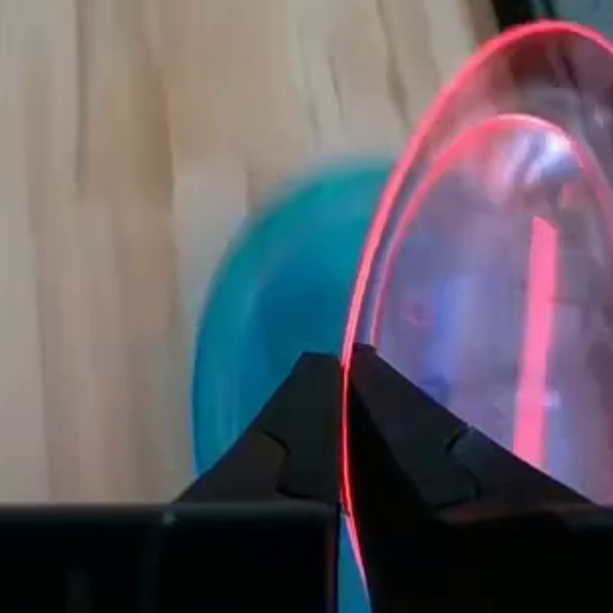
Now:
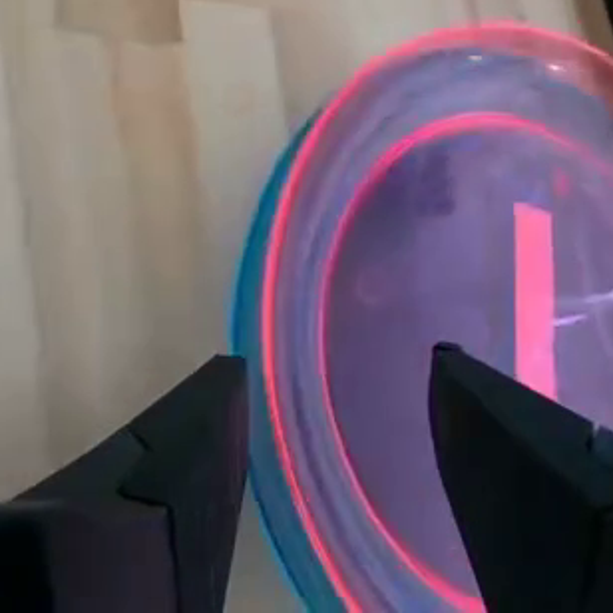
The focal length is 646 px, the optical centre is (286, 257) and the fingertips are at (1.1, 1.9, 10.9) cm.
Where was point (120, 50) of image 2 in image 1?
[122, 211]
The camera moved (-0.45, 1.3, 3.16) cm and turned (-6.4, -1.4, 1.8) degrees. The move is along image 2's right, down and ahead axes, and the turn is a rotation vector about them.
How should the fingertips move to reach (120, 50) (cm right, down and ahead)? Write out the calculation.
Same point in image 1: (122, 211)
Lens distortion: small
Corrected for the turn = (122, 211) rotated by (6.4, 1.4, -1.8) degrees = (134, 143)
Shift in y = 143 - 50 = 93 px
Pixels from centre = 143 - 257 = -114 px
Depth = (focal length * move down - pixels from centre * move ahead) / shift = (646 * 1.3 - (-114) * 3.16) / 93 = (839.8 - (-360.24)) / 93 = 1200.04 / 93 = 12.9 cm
Right of the camera = (x - centre x) * depth / focal length = (120 - 286) * 12.9 / 646 = -3.3 cm
Down from the camera = (y - centre y) * depth / focal length = (50 - 257) * 12.9 / 646 = -4.1 cm
From the fingertips = (right, down, depth) - fingertips = (-3.3, -4.1, 12.9) - (1.1, 1.9, 10.9) = (-4.4, -6.0, 2.0) cm
Between the fingers? no
